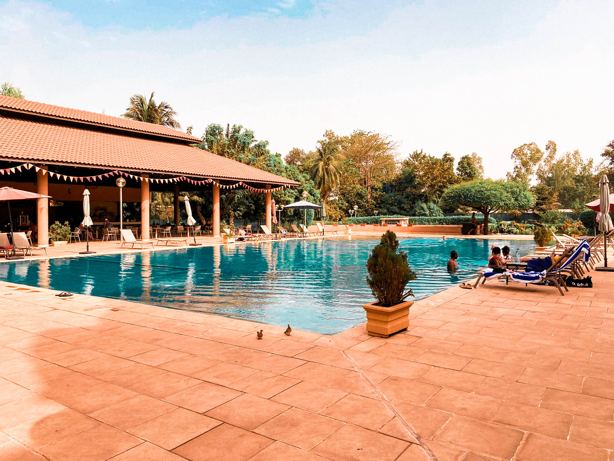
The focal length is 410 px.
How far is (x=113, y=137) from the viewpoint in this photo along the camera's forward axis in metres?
22.7

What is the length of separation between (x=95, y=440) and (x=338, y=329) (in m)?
3.77

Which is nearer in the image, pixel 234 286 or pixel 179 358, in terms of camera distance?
pixel 179 358

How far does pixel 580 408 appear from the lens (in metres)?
2.93

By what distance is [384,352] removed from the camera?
13.9ft

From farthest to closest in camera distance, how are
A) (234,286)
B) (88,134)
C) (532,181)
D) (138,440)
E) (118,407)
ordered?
(532,181) > (88,134) > (234,286) > (118,407) > (138,440)

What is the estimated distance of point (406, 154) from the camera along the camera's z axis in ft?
159

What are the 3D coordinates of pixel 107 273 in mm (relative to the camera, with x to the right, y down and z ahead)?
(-5463, 1186, 11219)

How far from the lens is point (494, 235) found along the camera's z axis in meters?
28.5

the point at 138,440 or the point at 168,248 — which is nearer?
the point at 138,440

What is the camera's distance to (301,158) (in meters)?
57.8

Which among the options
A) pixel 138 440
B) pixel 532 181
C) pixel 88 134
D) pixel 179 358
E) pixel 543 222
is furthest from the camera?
pixel 532 181

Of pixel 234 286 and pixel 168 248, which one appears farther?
pixel 168 248

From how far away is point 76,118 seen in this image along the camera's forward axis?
21.2 meters

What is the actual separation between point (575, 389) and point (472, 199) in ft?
90.8

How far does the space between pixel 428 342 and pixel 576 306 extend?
3381mm

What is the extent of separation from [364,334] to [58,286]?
24.9 ft

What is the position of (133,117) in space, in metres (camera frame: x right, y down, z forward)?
(-16.13, -10.45, 38.03)

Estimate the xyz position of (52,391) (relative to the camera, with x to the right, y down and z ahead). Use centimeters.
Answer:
(-205, 129, 330)

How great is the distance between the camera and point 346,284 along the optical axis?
9742 millimetres

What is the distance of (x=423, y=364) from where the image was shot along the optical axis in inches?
152

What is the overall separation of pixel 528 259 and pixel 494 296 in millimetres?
6466

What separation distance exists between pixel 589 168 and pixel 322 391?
2781 inches
